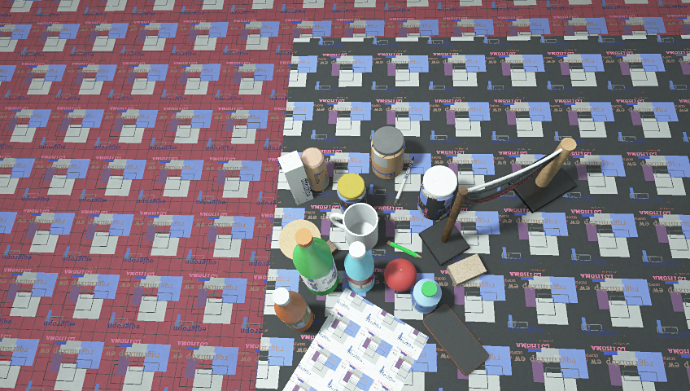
**Question:** Camera distance of pixel (56, 208), in centimeters? Format: JSON
**Answer:** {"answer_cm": 192.8}

**Question:** Camera distance of the box at pixel (466, 270), in centimeters? Format: JSON
**Answer:** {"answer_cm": 107.8}

**Question:** Camera distance of the jar at pixel (437, 192), in centimeters? Format: JSON
**Answer:** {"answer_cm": 103.0}

**Question:** Camera distance of the bottle at pixel (292, 309), in centimeters? Format: JSON
**Answer:** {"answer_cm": 92.4}

**Question:** Camera distance of the mug at pixel (359, 224), in centimeters? Format: JSON
**Answer:** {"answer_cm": 116.1}

**Question:** Camera distance of pixel (480, 362), in centimeters? Format: JSON
**Answer:** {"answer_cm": 101.8}

**Question:** Taking 80 cm as the threshold, is pixel (613, 148) beyond it from the camera? Format: JSON
**Answer:** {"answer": true}

**Question:** In this image, which is closer: pixel (518, 6) or pixel (591, 149)? Format: JSON
**Answer:** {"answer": "pixel (591, 149)"}

